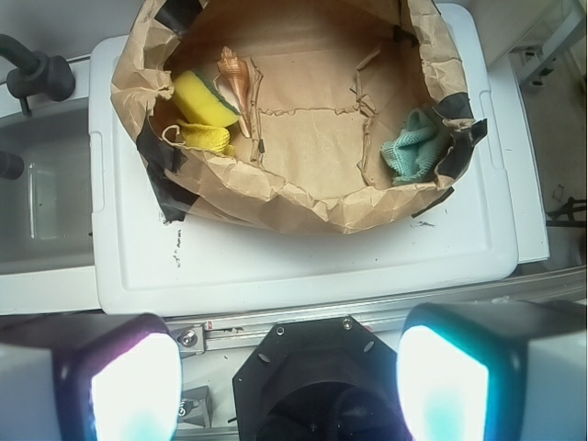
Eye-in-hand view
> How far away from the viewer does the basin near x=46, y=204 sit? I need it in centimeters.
~32.7 centimeters
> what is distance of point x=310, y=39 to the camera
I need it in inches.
~12.2 inches
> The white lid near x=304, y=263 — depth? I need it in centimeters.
~30.3 centimeters
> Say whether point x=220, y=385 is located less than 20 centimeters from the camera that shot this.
no
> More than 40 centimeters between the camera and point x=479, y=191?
no
